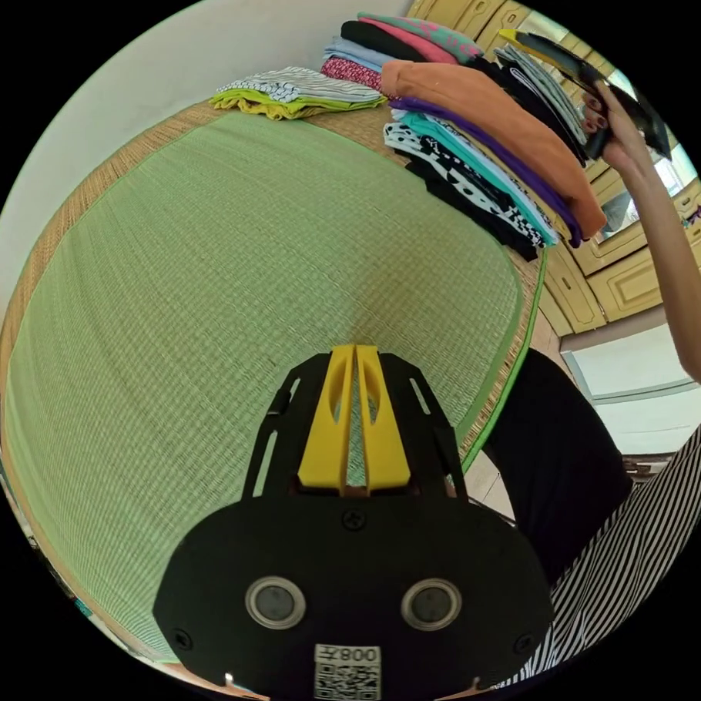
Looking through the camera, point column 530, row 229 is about 272 millimeters away.
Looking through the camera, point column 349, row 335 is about 208 millimeters away.
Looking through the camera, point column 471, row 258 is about 273 millimeters away.
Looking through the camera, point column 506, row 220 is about 288 millimeters away.
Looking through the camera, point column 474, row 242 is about 285 millimeters away.
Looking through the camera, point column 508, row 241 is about 300 millimeters away.
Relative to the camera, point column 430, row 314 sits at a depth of 235 millimeters.
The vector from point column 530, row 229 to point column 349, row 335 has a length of 390 millimeters.
